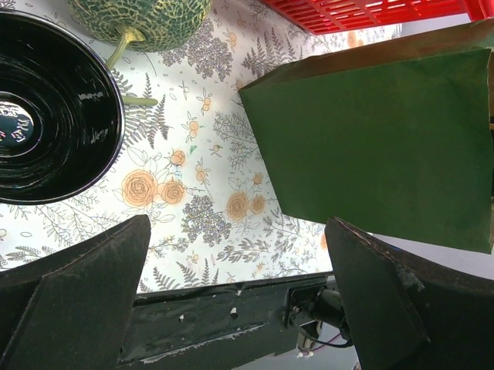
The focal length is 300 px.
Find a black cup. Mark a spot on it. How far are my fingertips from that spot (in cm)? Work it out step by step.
Where the fingertips would meet: pixel (238, 224), depth ≈ 14.9 cm
Black cup: pixel (62, 105), depth ≈ 20.8 cm
Forward = object depth - fingertip depth = 20.8 - 14.9 = 5.9 cm
Right of the fingertips ≈ -12.2 cm
Down from the fingertips ≈ -7.5 cm
Distance = sqrt(forward^2 + right^2 + down^2) = sqrt(5.9^2 + (-12.2)^2 + (-7.5)^2) = 15.5 cm
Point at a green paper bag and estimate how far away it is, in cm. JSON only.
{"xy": [373, 135], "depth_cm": 30.2}
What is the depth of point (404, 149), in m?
0.288
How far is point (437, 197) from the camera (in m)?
0.294
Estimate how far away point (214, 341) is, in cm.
41.2
